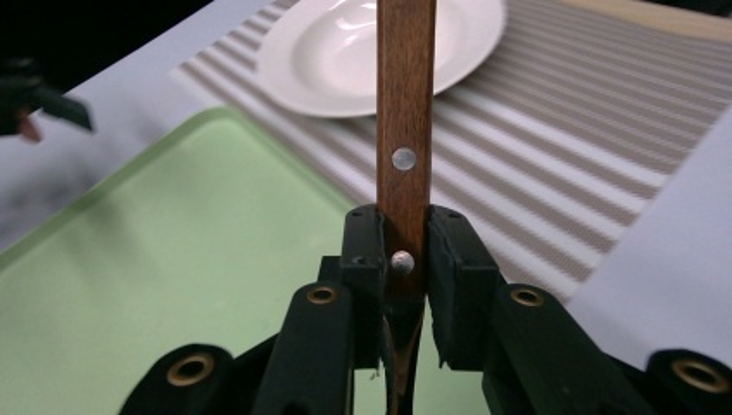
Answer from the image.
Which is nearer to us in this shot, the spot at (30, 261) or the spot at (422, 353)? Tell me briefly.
The spot at (422, 353) is closest.
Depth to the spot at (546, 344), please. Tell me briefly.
About 2.1 inches.
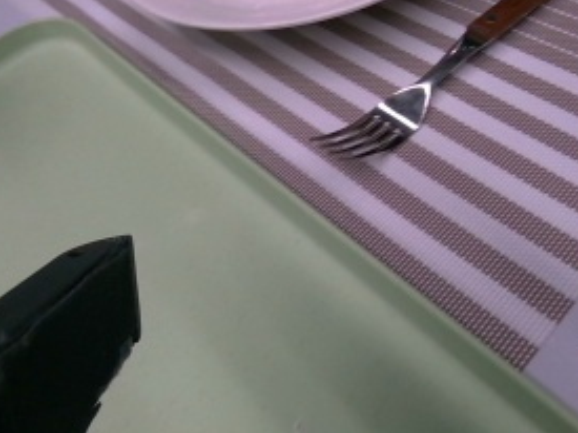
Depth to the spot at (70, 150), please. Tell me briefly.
About 9.5 inches.
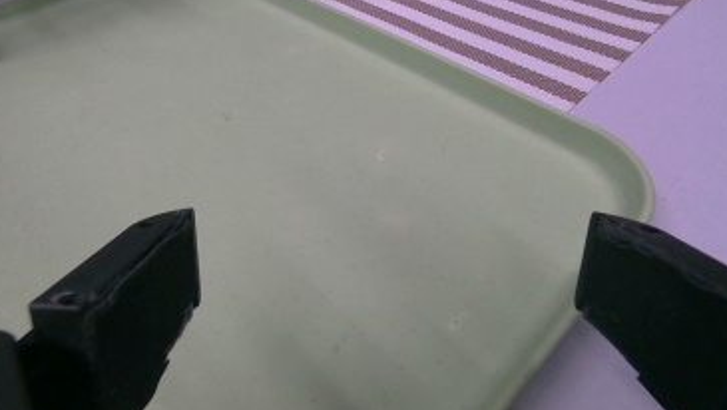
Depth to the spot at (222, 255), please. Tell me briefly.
About 6.2 inches.
